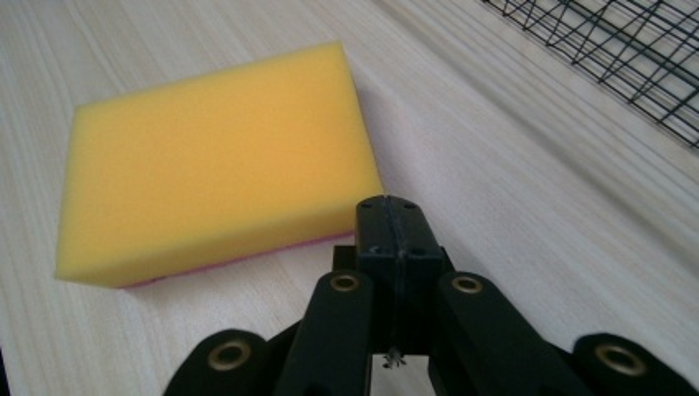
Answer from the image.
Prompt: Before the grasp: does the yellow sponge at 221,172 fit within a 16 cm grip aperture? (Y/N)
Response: Y.

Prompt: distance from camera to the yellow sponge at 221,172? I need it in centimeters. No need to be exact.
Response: 12 cm.

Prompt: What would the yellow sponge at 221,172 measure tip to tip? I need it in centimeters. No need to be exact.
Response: 11 cm.

